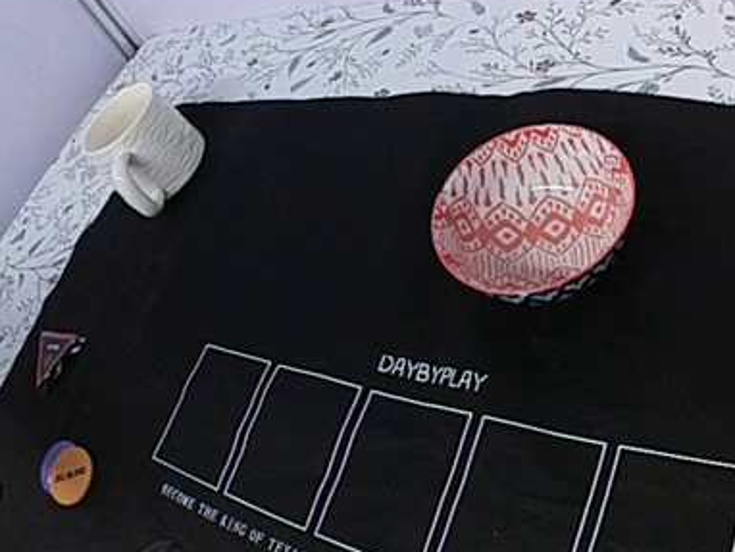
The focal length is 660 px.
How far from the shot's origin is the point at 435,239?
0.37m

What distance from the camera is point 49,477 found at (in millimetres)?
488

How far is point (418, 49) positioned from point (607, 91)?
198 mm

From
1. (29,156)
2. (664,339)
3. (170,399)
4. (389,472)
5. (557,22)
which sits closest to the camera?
(664,339)

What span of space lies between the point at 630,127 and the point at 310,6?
1.423ft

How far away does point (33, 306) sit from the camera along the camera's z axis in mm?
641

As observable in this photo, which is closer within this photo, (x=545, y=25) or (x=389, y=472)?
(x=389, y=472)

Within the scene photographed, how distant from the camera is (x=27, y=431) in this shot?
0.54 meters

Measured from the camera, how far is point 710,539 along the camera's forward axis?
26.3 cm

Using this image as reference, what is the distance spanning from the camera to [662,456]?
296mm

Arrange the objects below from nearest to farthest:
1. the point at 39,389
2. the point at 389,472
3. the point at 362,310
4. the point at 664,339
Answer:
the point at 664,339 < the point at 389,472 < the point at 362,310 < the point at 39,389

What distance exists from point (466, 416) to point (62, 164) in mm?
667

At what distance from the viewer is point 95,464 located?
0.48 metres

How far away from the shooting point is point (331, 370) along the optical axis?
1.379ft

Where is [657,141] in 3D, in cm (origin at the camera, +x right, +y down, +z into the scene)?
(18.9, -8.9, 39.6)

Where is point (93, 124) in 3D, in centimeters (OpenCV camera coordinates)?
(-27.8, -14.7, 61.0)

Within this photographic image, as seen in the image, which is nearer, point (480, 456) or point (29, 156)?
point (480, 456)

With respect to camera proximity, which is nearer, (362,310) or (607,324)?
(607,324)

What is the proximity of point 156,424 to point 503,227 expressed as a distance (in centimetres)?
28.8

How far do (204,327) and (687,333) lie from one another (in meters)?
0.34

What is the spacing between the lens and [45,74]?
0.84 metres

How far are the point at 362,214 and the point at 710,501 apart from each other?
0.31 m

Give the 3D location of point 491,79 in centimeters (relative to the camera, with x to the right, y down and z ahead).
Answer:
(9.7, -15.7, 50.3)
